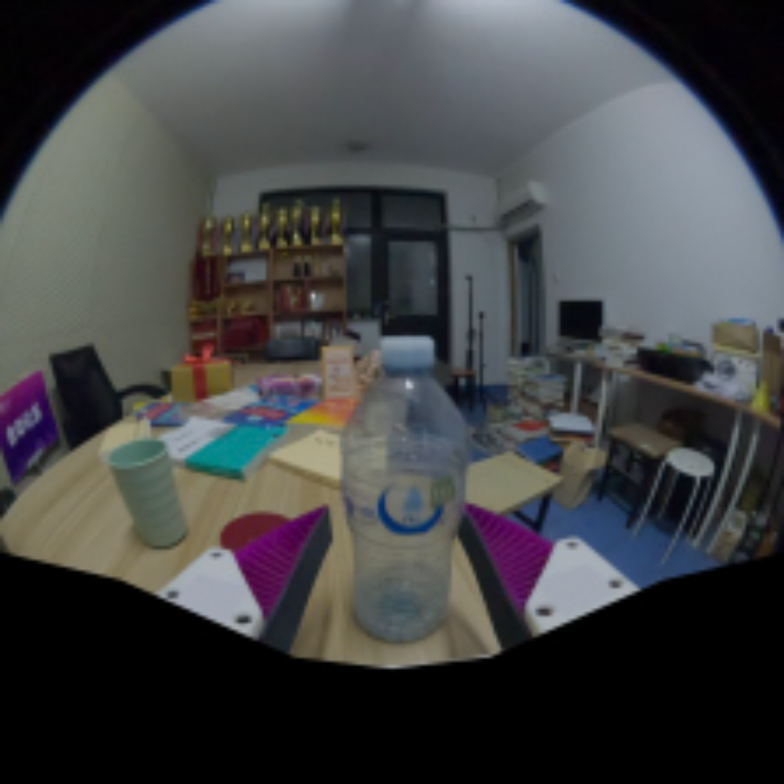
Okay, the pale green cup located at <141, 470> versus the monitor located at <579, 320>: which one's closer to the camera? pale green cup
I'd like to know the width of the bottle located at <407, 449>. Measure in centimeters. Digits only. 5.4
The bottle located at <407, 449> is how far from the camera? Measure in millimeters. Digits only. 124
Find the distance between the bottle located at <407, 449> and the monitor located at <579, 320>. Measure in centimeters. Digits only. 261.9
